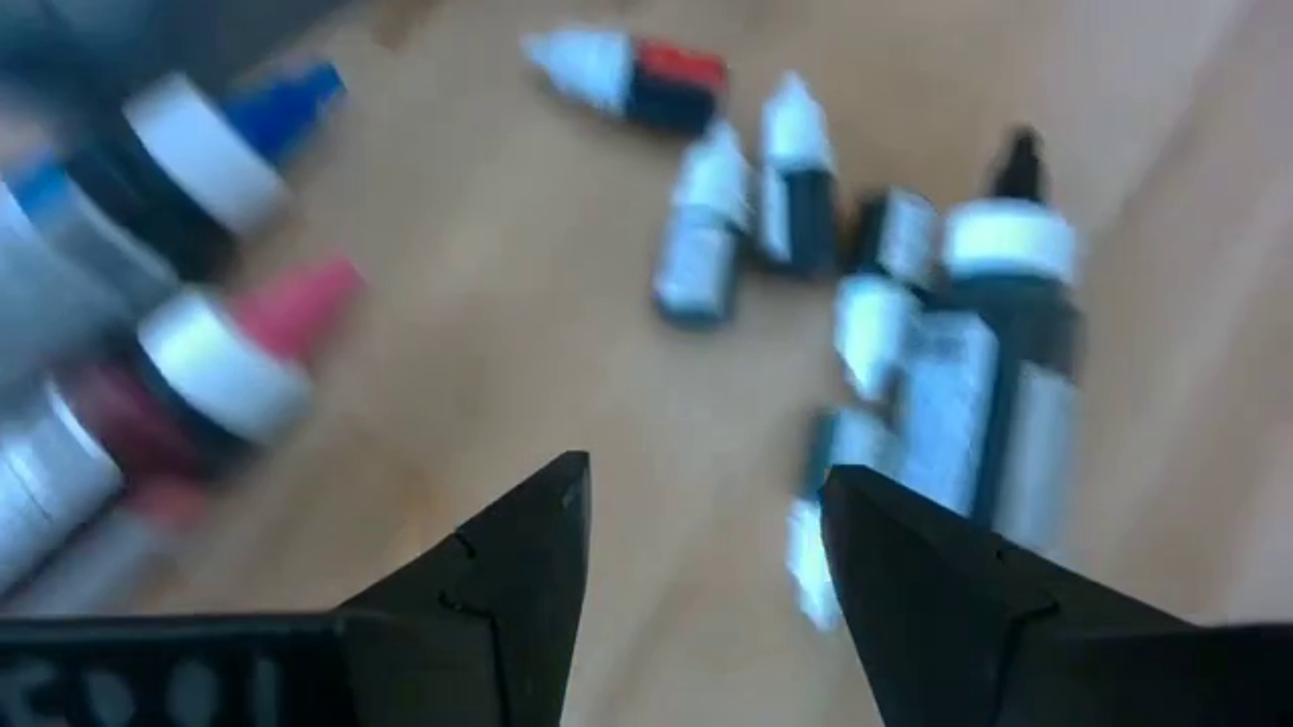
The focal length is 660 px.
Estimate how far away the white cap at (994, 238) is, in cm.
14.4
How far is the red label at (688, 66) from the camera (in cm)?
15.4
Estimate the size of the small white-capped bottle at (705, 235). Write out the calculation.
True size ~ 5.2 cm
Edge pixels: (686, 327), (729, 123)
Size in the image = sqrt((729 - 686)**2 + (327 - 123)**2) = 208 px
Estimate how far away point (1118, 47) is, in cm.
18.0
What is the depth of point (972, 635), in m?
0.066
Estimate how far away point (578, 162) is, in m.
0.165
